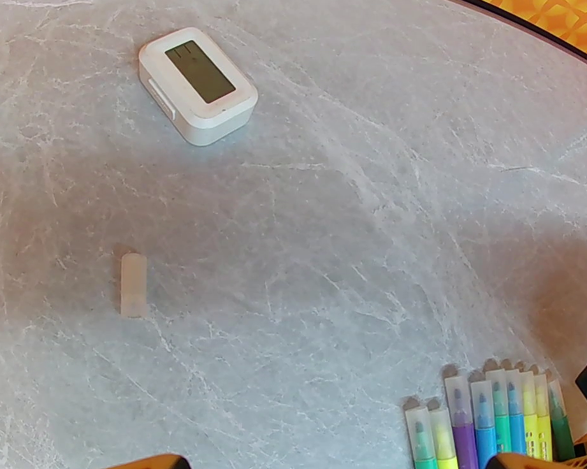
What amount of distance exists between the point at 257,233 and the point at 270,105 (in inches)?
4.00

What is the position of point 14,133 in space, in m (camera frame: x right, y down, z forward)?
(-0.201, -0.075, 0.247)

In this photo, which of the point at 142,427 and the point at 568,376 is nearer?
the point at 142,427

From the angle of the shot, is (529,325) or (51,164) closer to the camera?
(51,164)

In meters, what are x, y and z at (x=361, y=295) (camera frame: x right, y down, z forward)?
(0.044, 0.040, 0.278)

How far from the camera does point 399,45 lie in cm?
37.2

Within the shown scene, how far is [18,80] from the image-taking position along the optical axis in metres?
0.26

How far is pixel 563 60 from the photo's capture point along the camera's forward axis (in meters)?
0.48

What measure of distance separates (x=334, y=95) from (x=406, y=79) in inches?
3.11

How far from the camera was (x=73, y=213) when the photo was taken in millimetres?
244

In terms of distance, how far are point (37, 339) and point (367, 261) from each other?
22.0 cm

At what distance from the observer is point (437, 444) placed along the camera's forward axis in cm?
24.6

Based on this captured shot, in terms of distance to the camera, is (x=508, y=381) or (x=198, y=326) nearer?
(x=198, y=326)

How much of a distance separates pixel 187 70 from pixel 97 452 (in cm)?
24.7

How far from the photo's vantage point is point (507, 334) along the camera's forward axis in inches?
11.81

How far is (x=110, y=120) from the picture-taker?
270 mm

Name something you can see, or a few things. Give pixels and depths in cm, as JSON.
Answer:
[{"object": "pens", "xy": [484, 429], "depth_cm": 25.8}]

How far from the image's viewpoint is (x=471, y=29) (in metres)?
0.42
